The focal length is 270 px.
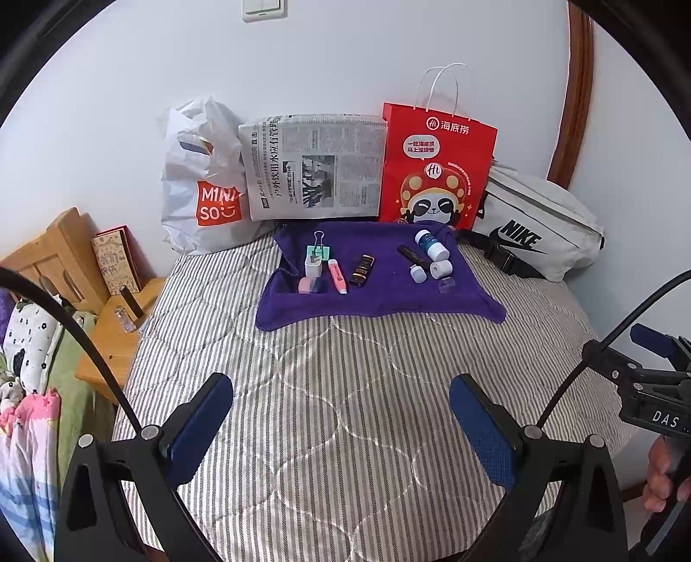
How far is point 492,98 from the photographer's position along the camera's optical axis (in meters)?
0.398

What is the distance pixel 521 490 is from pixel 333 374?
0.295m

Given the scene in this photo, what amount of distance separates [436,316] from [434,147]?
318mm

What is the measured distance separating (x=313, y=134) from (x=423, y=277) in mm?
321

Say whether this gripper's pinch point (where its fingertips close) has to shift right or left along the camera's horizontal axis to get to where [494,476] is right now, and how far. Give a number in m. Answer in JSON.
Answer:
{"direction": "right", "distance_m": 0.051}

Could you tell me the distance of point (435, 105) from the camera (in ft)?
1.391

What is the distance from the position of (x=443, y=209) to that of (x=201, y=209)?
479mm

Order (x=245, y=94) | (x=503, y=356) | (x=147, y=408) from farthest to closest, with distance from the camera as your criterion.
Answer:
(x=245, y=94) → (x=503, y=356) → (x=147, y=408)

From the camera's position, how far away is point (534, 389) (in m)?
0.300

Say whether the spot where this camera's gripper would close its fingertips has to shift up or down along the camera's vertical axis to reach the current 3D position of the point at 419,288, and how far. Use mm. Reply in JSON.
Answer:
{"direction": "up", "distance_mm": 55}

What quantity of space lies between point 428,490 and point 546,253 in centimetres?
51.9

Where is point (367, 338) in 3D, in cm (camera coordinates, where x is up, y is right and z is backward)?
(-5.3, 3.7, -36.8)

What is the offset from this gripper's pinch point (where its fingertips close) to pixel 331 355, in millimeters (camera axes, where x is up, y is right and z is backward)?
(-38, -12, -219)

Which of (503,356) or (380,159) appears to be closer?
(503,356)

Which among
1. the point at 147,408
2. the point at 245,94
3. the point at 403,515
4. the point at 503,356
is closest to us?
the point at 403,515

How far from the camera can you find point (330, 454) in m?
0.258

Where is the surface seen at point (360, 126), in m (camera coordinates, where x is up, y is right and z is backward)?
(0.312, 0.036, -0.399)

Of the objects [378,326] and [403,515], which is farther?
[378,326]

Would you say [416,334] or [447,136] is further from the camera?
[447,136]

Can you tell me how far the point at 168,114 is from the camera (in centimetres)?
38.1

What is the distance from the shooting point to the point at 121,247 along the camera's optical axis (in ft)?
1.850

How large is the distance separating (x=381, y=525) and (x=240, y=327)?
1.064 feet

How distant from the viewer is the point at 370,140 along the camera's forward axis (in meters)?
0.417

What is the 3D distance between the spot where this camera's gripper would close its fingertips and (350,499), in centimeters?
19.6

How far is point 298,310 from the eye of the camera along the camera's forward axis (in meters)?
0.379

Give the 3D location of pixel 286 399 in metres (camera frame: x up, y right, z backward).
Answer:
(-0.120, -0.066, -0.303)

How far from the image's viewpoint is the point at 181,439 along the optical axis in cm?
6.3
